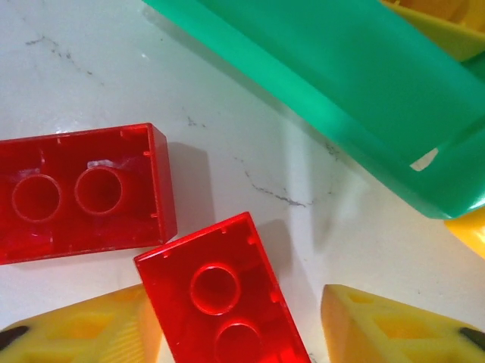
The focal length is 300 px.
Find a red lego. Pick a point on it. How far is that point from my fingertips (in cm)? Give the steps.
Where the fingertips would meet: at (244, 298), depth ~ 9.3 cm
Red lego: at (211, 283), depth ~ 7.5 cm
Forward = object depth - fingertip depth = 7.5 - 9.3 = -1.8 cm
Right of the fingertips ~ -0.8 cm
Down from the fingertips ~ -1.1 cm
Total distance = sqrt(forward**2 + right**2 + down**2) = sqrt((-1.8)**2 + (-0.8)**2 + (-1.1)**2) = 2.3 cm
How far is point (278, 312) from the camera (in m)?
0.074
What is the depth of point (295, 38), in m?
0.064
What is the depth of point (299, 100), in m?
0.072
